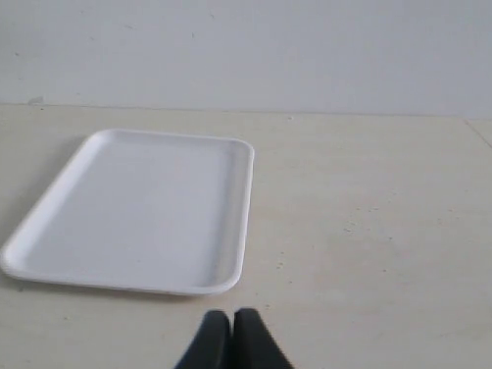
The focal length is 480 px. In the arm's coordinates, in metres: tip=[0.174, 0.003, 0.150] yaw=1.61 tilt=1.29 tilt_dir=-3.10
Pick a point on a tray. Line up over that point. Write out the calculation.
Tray: at (144, 211)
Where the gripper would land: below the picture
Gap right in the picture ≈ -0.079 m
Gap up in the picture ≈ 0.299 m
Picture right, in the arm's axes = (cos(yaw), sin(yaw)) = (cos(1.61), sin(1.61)) = (-0.039, 0.999)
Picture up, in the arm's axes = (-sin(yaw), cos(yaw)) = (-0.999, -0.039)
Move = gap right · picture right + gap up · picture up = -0.079 · (-0.039, 0.999) + 0.299 · (-0.999, -0.039) = (-0.296, -0.091) m
New position = tip + move = (0.174, 0.003) + (-0.296, -0.091) = (-0.122, -0.088) m
Length of the move = √((-0.296)² + (-0.091)²) = 0.310 m
Already lined up (within 0.02 m)? 0.310 ≥ 0.02, so no
